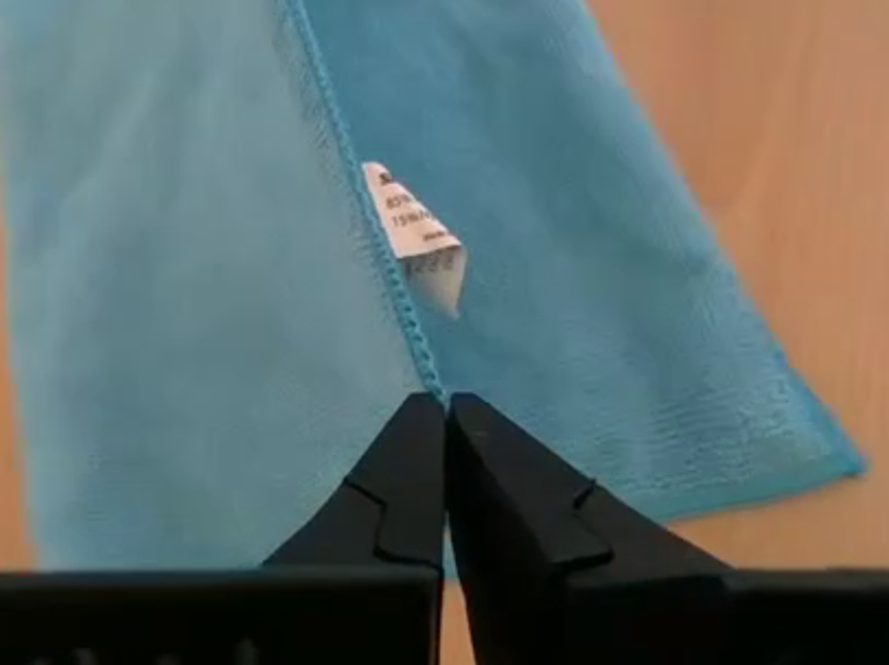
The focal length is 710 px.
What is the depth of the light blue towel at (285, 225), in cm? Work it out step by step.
Actual size: about 21.4 cm
Endpoints: (7, 248), (686, 192)
Size in the image = sqrt((686 - 7)^2 + (248 - 192)^2) = 681 px
Depth = focal length * actual size / size in the image = 710 * 21.4 / 681 = 22.3 cm
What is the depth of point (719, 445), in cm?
16.5
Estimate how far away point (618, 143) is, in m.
0.195
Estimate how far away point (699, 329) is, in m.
0.175
